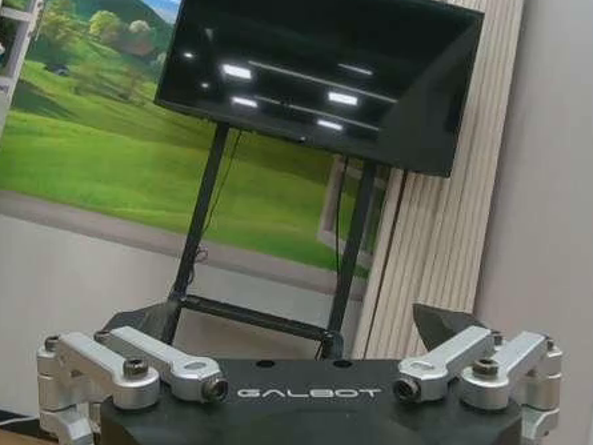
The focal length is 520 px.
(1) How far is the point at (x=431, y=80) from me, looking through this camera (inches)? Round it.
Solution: 65 inches from the camera.
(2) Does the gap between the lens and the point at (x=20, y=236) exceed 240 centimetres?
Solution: nope
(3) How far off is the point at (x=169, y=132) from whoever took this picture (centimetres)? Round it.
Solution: The camera is 181 centimetres from the point at (x=169, y=132).
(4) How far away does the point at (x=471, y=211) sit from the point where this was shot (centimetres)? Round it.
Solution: Roughly 179 centimetres from the viewpoint.
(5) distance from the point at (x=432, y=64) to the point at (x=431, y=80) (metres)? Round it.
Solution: I get 0.05 metres.
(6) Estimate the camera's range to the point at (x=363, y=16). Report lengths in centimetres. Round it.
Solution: That's 165 centimetres.
